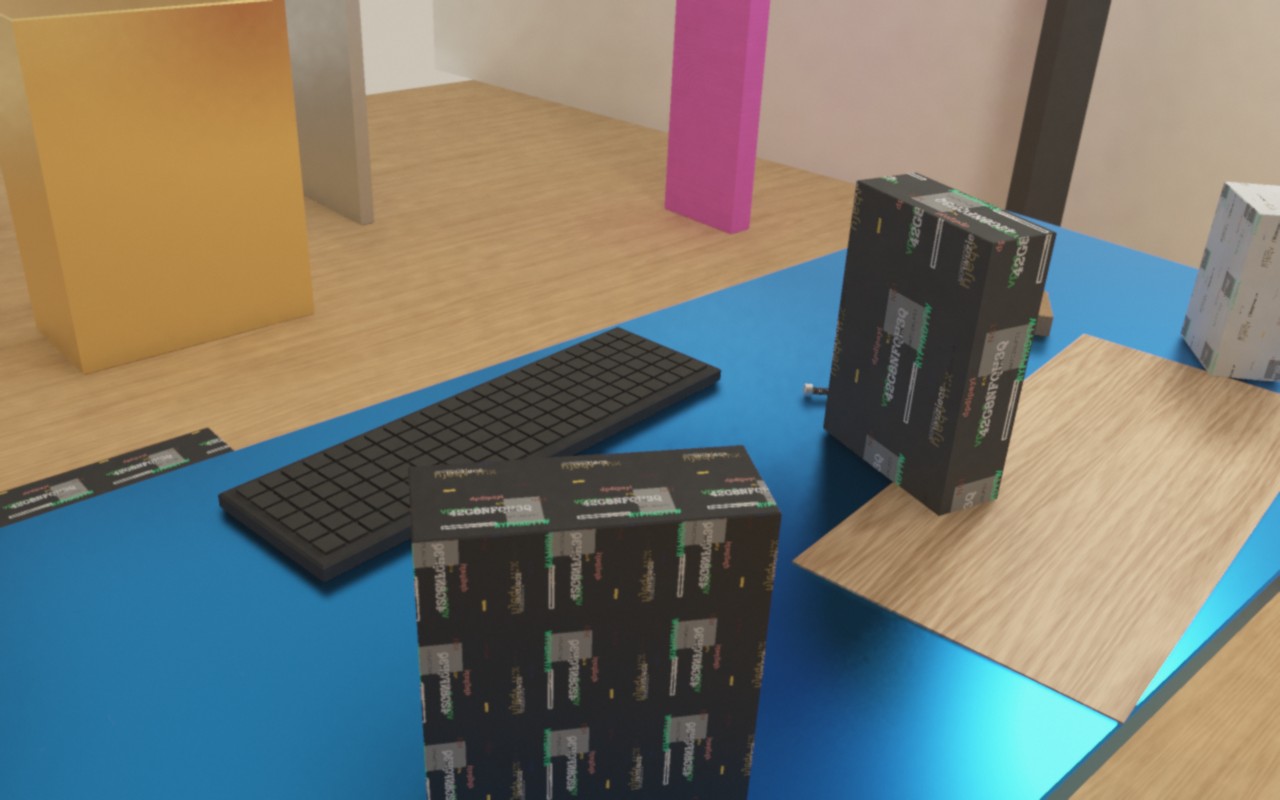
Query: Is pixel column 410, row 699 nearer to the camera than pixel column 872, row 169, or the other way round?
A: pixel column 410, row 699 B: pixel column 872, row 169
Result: A: pixel column 410, row 699
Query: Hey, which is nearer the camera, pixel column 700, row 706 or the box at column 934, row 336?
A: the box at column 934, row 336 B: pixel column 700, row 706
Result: B: pixel column 700, row 706
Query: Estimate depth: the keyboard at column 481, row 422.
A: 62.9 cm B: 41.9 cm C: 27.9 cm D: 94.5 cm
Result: D: 94.5 cm
